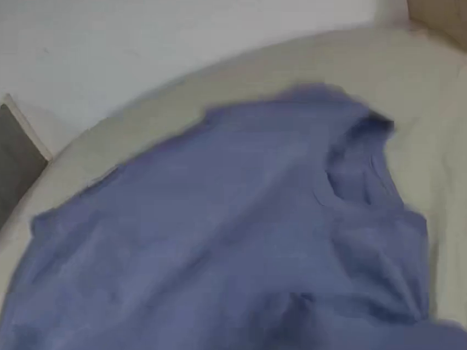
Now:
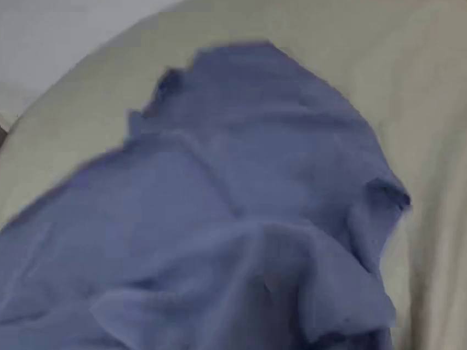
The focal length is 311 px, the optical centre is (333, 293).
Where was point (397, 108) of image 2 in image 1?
[446, 178]
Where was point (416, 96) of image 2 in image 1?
[461, 168]
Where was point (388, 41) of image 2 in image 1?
[431, 115]
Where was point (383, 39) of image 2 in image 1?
[426, 112]
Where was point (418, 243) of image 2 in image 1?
out of view
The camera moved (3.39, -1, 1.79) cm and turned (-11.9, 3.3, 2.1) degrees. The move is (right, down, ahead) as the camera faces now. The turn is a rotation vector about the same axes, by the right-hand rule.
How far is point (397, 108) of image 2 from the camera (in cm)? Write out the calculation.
Match in image 1: (446, 178)
Lens distortion: too large to triangulate
Estimated depth ≈ 23.7 cm
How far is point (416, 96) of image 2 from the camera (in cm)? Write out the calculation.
Match in image 1: (461, 168)
Lens distortion: too large to triangulate
Estimated depth ≈ 24.0 cm
